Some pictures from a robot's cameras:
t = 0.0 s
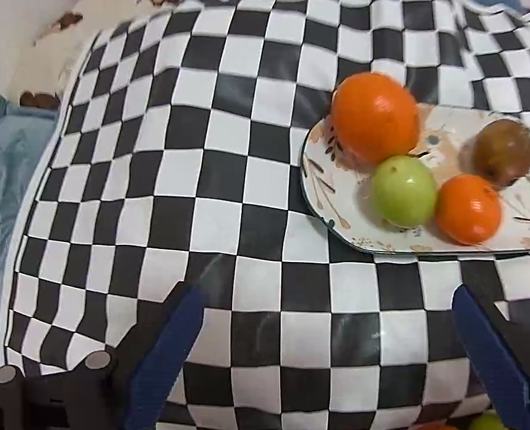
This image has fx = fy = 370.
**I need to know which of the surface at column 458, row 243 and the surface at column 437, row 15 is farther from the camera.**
the surface at column 437, row 15

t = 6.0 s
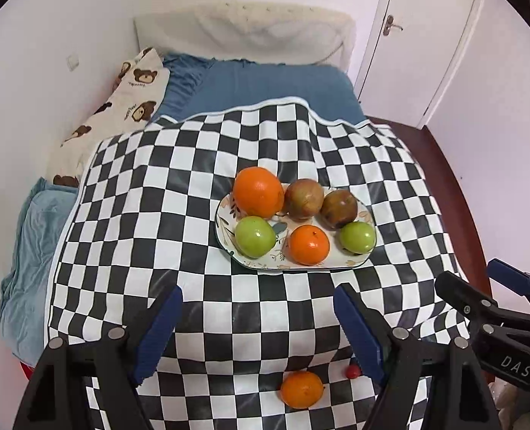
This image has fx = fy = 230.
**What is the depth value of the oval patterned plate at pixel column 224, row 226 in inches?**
14.1 inches

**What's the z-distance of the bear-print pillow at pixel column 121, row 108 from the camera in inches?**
37.7 inches

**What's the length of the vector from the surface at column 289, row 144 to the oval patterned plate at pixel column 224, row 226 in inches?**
7.8 inches

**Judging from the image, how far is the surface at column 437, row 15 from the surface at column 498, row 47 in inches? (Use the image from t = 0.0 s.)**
3.9 inches

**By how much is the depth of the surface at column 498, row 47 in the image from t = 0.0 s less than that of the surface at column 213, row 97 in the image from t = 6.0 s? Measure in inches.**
30.0 inches

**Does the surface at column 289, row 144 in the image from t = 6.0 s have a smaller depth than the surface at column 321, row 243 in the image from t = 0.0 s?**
no

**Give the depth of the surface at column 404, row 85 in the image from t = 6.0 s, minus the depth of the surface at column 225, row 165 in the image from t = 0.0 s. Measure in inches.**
49.4 inches

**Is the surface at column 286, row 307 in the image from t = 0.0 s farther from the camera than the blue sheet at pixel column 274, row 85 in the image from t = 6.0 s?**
no

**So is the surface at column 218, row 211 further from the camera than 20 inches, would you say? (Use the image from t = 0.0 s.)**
no

